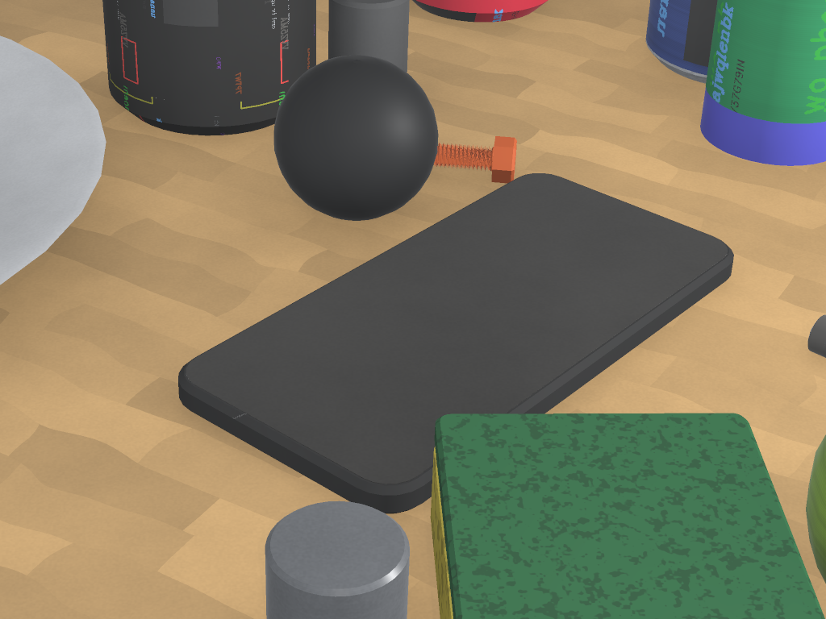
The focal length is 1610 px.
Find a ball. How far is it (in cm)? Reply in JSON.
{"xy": [356, 137], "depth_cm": 44.8}
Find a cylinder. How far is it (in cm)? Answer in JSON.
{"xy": [337, 564], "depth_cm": 31.5}
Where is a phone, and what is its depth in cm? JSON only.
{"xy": [452, 334], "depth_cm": 41.3}
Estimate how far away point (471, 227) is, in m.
0.461
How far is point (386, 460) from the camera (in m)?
0.367
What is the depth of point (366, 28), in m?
0.534
